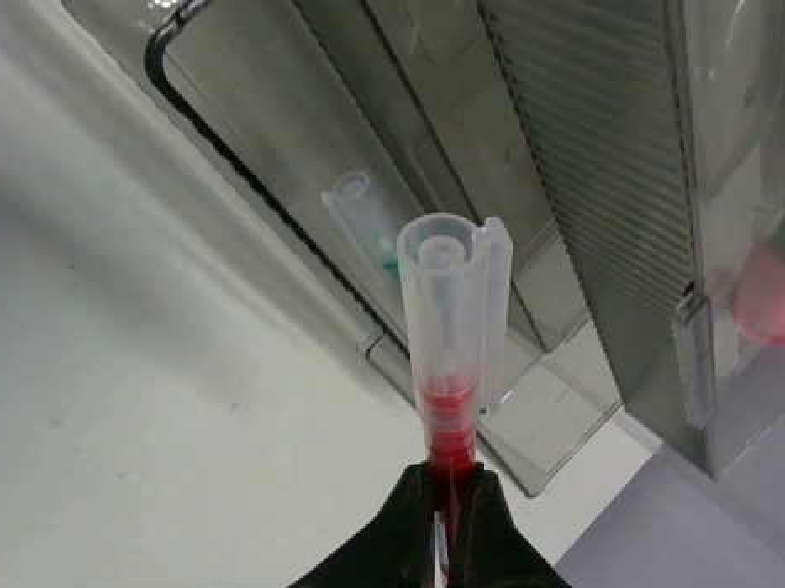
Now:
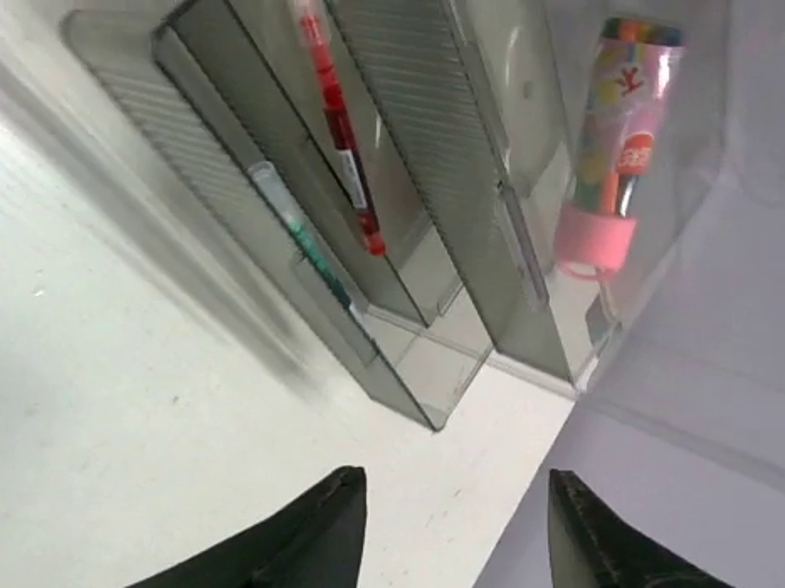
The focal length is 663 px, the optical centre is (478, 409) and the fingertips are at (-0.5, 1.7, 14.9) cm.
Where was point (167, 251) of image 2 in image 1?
[238, 244]
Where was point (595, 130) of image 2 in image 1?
out of view
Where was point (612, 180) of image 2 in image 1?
out of view
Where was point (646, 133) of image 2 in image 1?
out of view
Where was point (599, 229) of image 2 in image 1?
out of view
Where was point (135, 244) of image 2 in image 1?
[201, 240]
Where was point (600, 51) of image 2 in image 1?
out of view
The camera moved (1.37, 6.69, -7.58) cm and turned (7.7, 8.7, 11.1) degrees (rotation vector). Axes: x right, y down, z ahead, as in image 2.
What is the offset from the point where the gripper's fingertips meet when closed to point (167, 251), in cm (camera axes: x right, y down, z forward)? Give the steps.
Same point in image 1: (238, 244)
Lens distortion: small
Without the rotation = (238, 244) rotated by (-7.7, -8.7, -11.1) degrees = (102, 389)
Disparity in y = 389 - 251 = 138 px
Pixels from centre = 389 - 409 = -20 px
Depth = (focal length * move down - pixels from centre * move ahead) / disparity = (663 * 6.69 - (-20) * (-7.58)) / 138 = (4435.47 - 151.6) / 138 = 4283.87 / 138 = 31.0 cm
Right of the camera = (x - centre x) * depth / focal length = (167 - 478) * 31.0 / 663 = -14.5 cm
Down from the camera = (y - centre y) * depth / focal length = (251 - 409) * 31.0 / 663 = -7.4 cm
Offset = (right, down, depth) - fingertips = (-14.5, -7.4, 31.0) - (-0.5, 1.7, 14.9) = (-14.0, -9.1, 16.1) cm
Would closing now pinch that exact spot? no
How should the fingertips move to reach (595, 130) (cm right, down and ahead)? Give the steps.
Same point in image 1: out of view, so can't triangulate
Estimated depth ≈ 33.7 cm
Right of the camera = (x - centre x) * depth / focal length = (595 - 478) * 33.7 / 663 = 5.9 cm
Down from the camera = (y - centre y) * depth / focal length = (130 - 409) * 33.7 / 663 = -14.2 cm
Offset = (right, down, depth) - fingertips = (5.9, -14.2, 33.7) - (-0.5, 1.7, 14.9) = (6.4, -15.9, 18.8) cm
Would closing now pinch that exact spot? no
